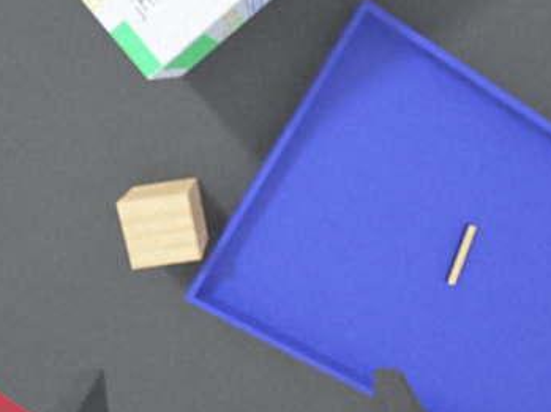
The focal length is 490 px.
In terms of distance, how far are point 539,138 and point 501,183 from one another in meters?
0.032

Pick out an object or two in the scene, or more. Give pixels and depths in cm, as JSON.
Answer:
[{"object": "block", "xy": [163, 223], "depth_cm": 25.2}, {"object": "tray", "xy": [389, 235], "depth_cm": 29.3}]

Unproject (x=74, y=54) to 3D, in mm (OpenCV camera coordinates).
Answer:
(-108, -81, 263)

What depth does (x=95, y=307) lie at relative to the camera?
0.997 feet

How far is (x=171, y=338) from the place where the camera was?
311 millimetres

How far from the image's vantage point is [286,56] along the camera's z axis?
10.50 inches

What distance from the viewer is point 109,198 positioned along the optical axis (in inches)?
11.23

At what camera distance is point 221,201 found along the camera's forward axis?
0.943 ft

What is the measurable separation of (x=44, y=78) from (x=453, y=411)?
1.072 ft

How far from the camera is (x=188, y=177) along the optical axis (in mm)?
283

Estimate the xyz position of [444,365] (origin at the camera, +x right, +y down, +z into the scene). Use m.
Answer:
(0.109, 0.104, 0.318)

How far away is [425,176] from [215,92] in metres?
0.128

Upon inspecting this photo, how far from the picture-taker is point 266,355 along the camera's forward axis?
0.316 meters

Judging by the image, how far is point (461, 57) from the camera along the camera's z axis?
269 millimetres
